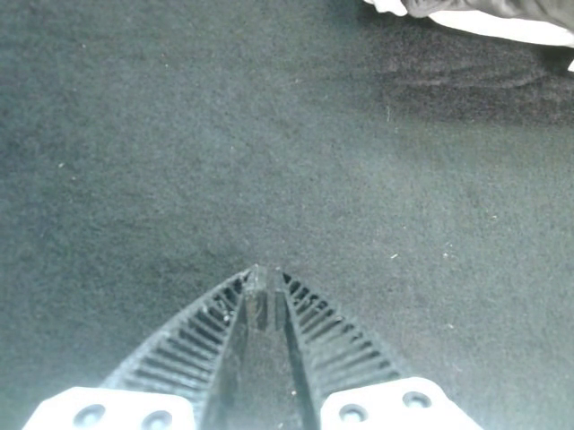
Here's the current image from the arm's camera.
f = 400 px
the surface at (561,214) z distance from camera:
18.3 centimetres
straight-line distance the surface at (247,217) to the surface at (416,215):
7.2 centimetres
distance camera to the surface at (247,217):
16.5 centimetres
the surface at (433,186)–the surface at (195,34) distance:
12.6 centimetres
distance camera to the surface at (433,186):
17.8 centimetres
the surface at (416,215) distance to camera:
17.4 centimetres
